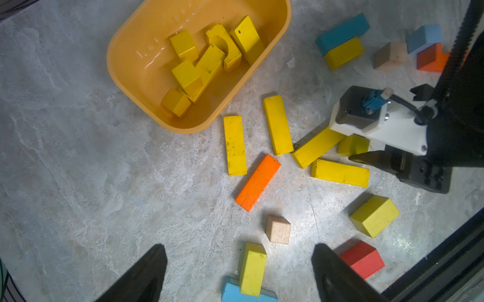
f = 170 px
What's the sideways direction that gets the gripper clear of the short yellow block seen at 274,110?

left

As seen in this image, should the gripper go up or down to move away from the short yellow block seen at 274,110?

down

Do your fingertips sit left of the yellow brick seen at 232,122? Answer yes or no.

no

